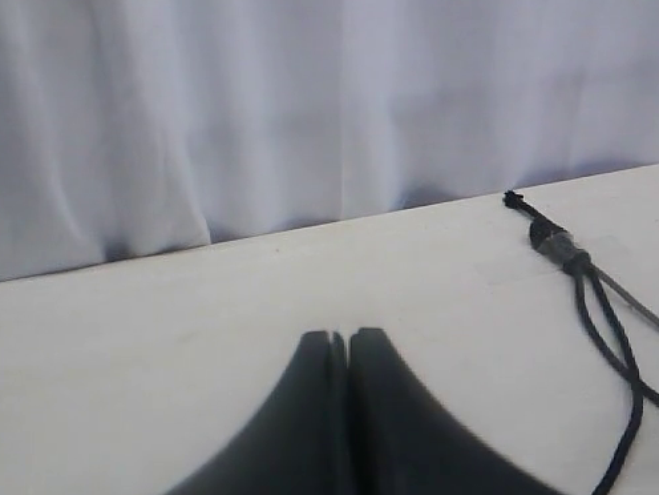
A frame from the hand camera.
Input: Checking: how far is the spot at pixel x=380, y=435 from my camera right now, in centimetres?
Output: about 8.0 centimetres
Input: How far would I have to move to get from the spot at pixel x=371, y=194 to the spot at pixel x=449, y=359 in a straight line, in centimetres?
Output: about 21.6 centimetres
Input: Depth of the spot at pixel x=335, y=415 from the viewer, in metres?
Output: about 0.090 metres
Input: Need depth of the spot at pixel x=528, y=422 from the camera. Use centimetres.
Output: about 46.4 centimetres
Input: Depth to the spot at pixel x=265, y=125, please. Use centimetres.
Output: about 59.6 centimetres
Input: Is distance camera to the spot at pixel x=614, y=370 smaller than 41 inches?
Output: yes
